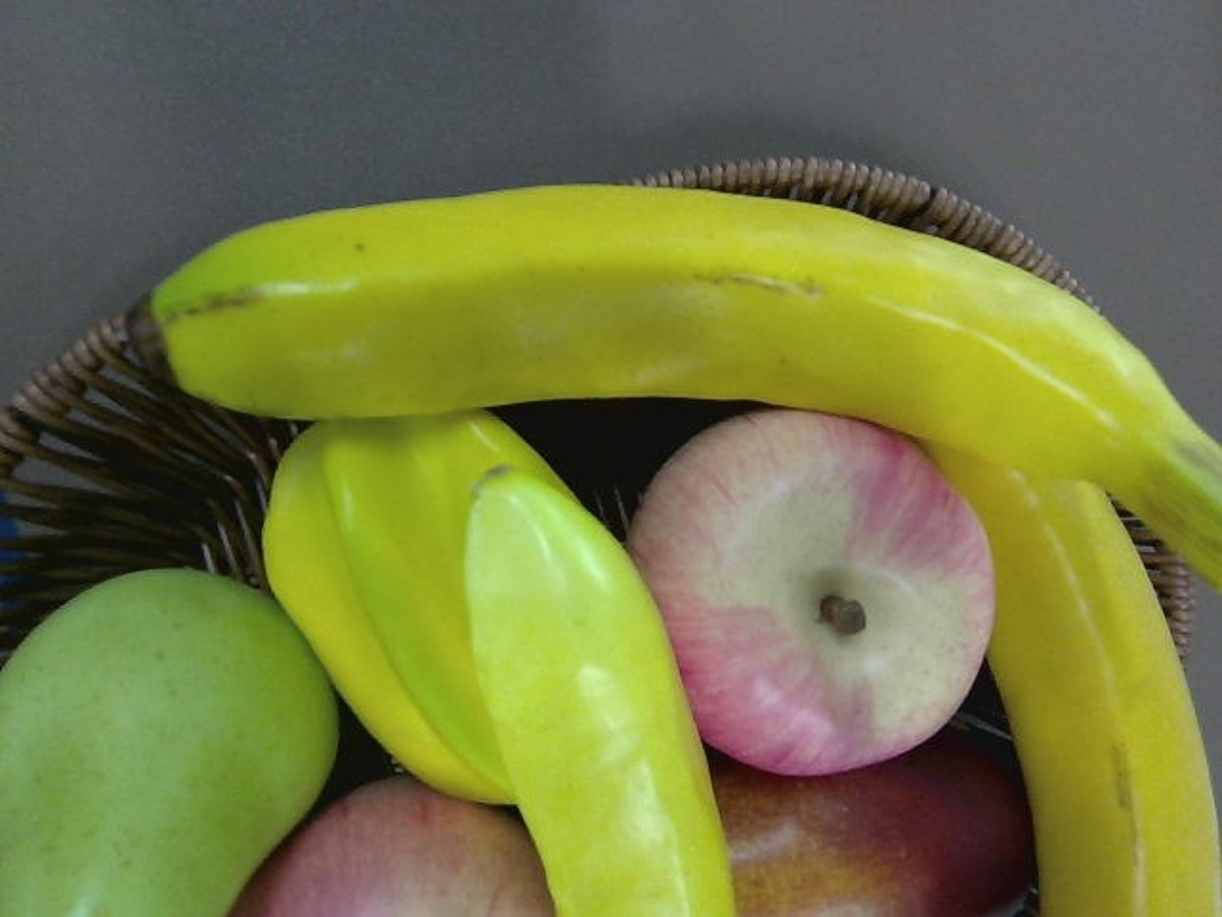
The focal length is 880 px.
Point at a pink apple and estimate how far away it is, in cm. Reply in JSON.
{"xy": [814, 593], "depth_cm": 17.8}
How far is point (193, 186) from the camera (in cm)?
22.0
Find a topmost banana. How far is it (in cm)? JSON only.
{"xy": [669, 316], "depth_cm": 16.4}
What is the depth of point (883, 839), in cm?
20.3
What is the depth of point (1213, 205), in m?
0.269
